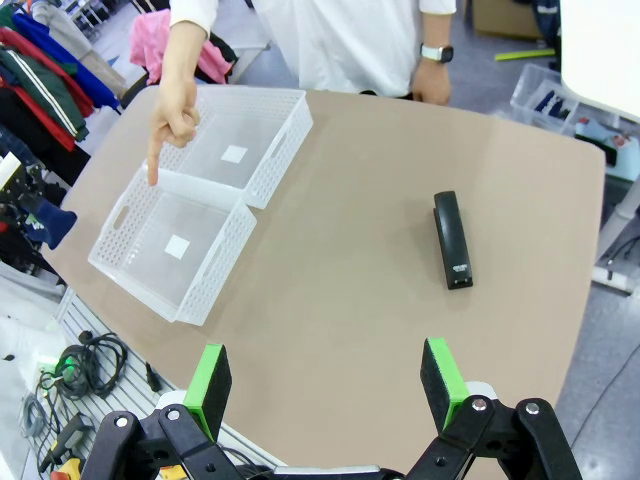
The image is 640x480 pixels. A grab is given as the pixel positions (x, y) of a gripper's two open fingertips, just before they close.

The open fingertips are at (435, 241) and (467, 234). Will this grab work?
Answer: Yes

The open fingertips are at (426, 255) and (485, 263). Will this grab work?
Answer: Yes

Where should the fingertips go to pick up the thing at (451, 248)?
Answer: [[434, 245], [471, 240]]

